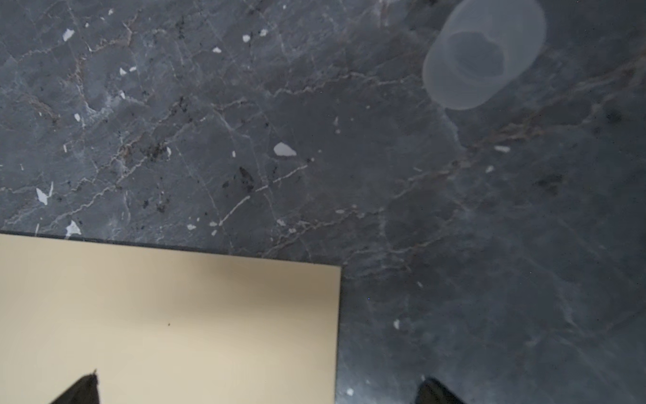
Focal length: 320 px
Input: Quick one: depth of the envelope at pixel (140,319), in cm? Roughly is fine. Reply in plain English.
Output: The depth is 13 cm.
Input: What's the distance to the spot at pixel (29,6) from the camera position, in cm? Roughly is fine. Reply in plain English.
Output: It's roughly 14 cm from the lens.
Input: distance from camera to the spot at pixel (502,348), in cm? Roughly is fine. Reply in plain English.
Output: I'd say 12 cm.
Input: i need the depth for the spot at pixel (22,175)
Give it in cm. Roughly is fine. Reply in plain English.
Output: Close to 14 cm.
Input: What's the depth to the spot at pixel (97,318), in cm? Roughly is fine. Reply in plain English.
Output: The spot at pixel (97,318) sits about 13 cm away.
